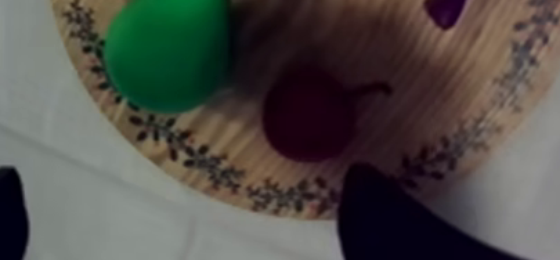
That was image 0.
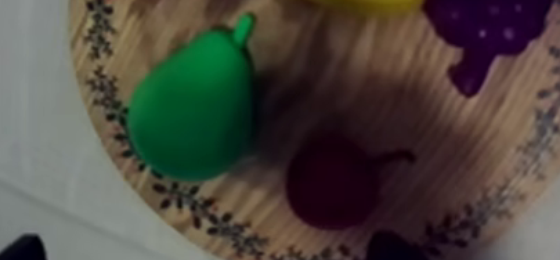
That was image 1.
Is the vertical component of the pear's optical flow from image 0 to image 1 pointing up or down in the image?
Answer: down
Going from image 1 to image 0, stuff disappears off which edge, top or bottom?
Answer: top
